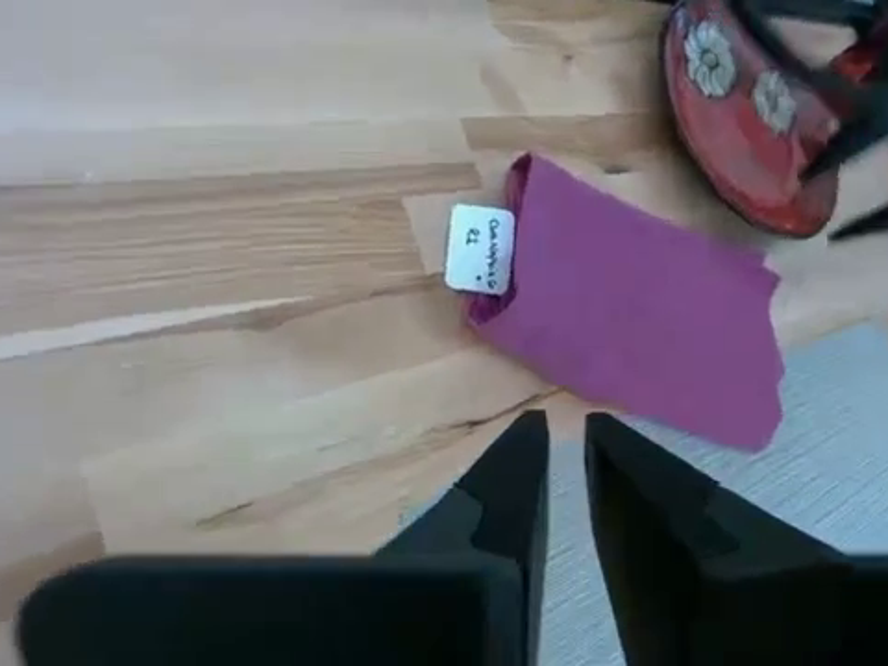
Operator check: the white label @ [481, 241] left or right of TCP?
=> Left
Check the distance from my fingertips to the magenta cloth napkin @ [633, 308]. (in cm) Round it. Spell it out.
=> Twenty-nine centimetres
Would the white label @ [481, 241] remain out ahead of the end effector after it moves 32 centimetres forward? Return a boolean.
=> False
